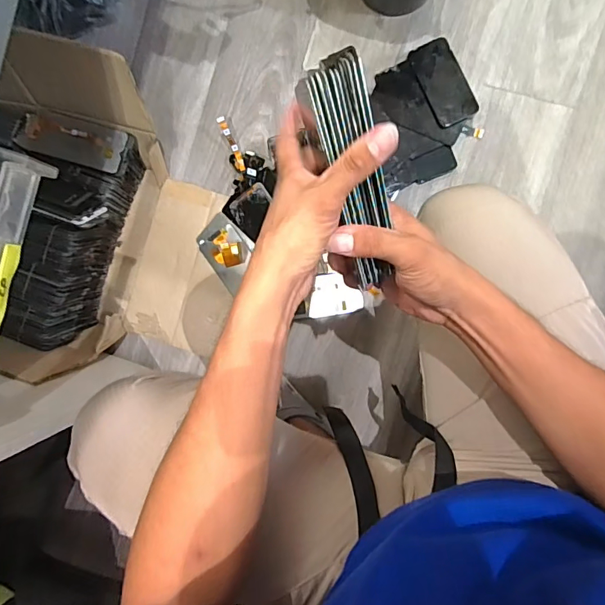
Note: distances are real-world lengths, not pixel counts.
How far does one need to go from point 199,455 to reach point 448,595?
0.173m

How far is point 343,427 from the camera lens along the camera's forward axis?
50.5cm

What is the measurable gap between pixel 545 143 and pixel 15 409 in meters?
0.864

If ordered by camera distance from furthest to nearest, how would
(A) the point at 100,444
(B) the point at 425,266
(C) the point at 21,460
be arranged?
(C) the point at 21,460
(A) the point at 100,444
(B) the point at 425,266

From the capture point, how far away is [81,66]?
623mm

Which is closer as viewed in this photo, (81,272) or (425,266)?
(425,266)

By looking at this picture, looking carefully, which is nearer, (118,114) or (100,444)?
(100,444)

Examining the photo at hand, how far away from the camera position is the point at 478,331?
1.204 ft

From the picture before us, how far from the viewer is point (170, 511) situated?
30.4 centimetres

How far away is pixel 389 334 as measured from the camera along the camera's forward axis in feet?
2.572

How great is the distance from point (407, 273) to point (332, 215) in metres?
0.076

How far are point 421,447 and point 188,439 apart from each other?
0.300 meters

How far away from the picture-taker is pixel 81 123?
0.736 metres

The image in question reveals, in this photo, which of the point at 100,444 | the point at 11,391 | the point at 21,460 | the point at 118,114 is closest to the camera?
the point at 100,444

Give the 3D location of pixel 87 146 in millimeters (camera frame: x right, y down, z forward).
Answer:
(-350, -255, 734)

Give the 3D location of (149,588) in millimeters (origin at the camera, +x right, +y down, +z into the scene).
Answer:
(-100, 186, 293)

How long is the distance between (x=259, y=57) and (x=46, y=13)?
36.8 centimetres

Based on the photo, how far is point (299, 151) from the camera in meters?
0.365

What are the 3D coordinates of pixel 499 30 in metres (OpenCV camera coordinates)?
(0.330, -0.458, 0.756)

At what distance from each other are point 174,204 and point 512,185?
59.1cm

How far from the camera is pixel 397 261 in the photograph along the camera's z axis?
0.331 metres

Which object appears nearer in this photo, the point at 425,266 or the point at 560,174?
the point at 425,266

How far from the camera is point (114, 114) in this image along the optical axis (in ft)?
2.318
